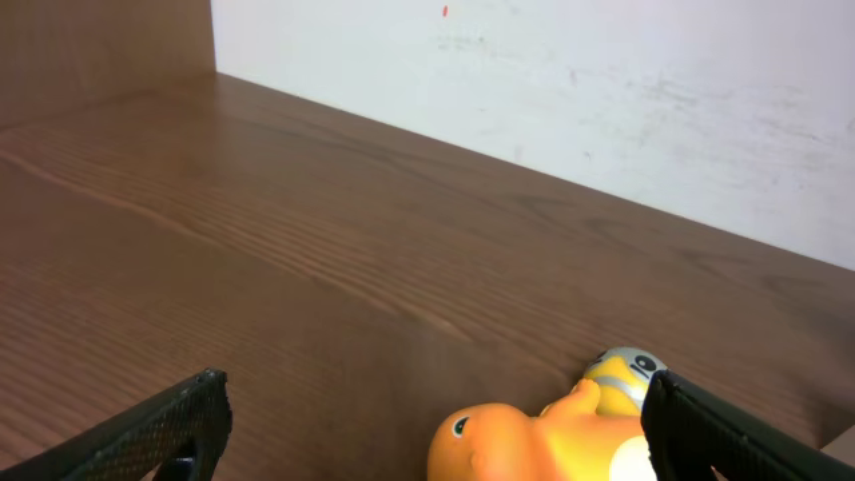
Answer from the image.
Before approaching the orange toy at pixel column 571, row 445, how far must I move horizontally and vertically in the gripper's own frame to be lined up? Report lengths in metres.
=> Right 0.069 m, down 0.109 m
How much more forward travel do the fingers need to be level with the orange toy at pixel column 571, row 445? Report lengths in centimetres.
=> 7.4 cm
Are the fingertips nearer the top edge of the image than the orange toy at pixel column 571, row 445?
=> Yes
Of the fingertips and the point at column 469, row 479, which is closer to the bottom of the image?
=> The point at column 469, row 479
